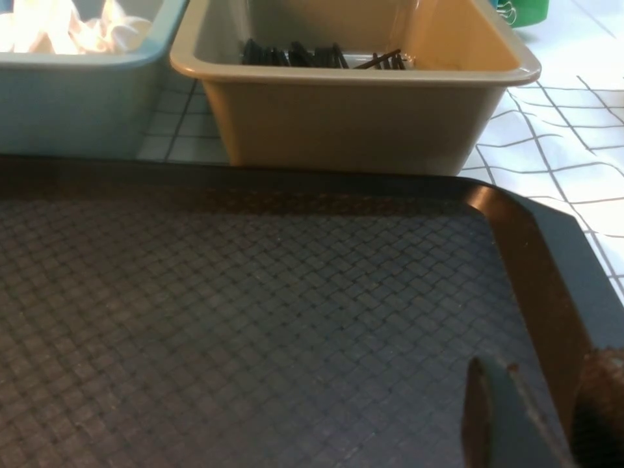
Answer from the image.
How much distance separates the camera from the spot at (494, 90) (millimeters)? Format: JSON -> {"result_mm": 379}
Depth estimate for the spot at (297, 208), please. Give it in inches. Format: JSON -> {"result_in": 15.8}
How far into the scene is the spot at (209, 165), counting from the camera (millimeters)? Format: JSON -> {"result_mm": 422}
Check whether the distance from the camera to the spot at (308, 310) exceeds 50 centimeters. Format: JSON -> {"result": false}
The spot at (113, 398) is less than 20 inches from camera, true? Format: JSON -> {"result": true}
